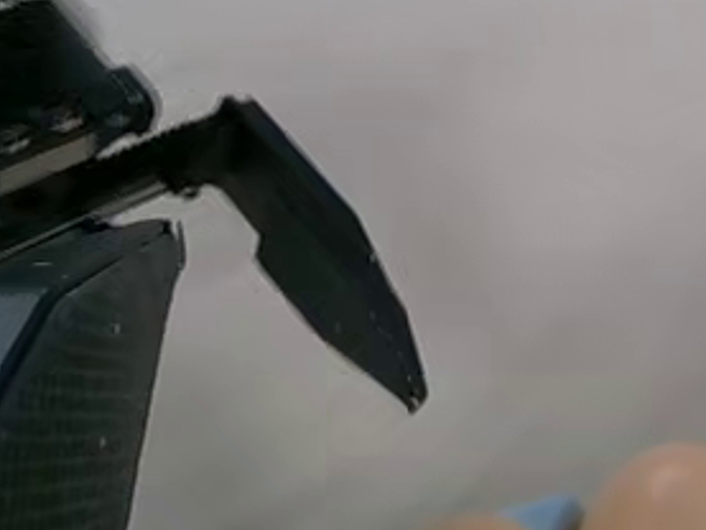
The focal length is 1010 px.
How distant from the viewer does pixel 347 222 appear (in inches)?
7.42

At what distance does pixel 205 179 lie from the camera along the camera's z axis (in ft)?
0.678

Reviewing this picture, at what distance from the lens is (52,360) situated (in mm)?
76

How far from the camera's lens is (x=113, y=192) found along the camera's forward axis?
19.7 centimetres

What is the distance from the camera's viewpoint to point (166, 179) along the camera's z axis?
20.3 cm

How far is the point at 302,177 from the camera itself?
190 mm

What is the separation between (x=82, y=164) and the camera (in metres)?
0.194

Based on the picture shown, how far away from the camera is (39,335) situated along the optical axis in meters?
0.075

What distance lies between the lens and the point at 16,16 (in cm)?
17.6
